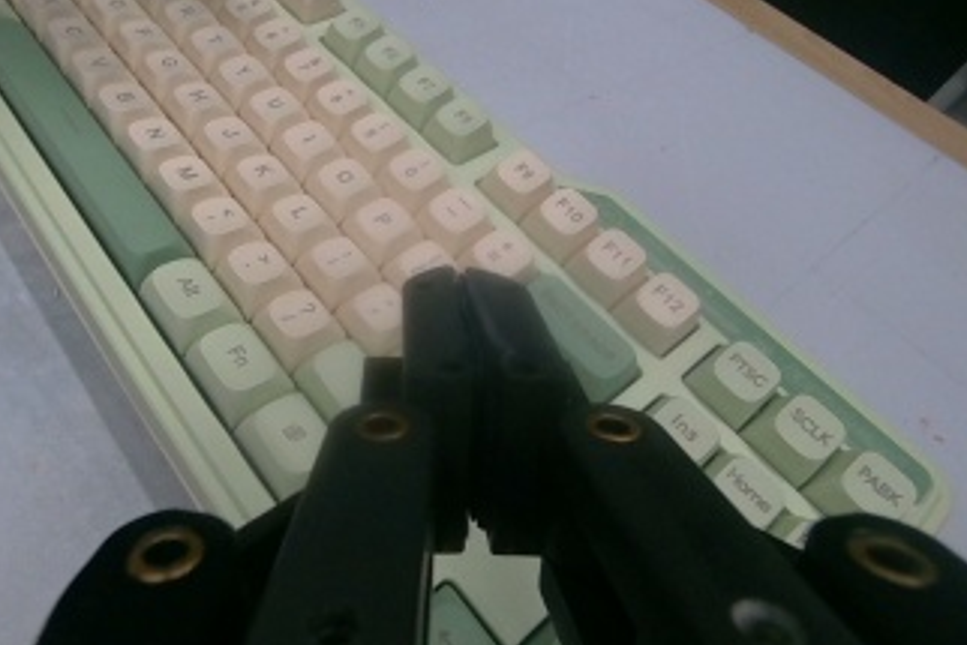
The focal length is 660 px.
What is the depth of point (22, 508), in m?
0.150
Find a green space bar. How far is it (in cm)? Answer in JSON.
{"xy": [130, 226], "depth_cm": 16.9}
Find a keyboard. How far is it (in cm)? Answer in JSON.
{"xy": [247, 163], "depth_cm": 18.9}
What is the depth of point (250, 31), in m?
0.227
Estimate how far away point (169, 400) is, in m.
0.151
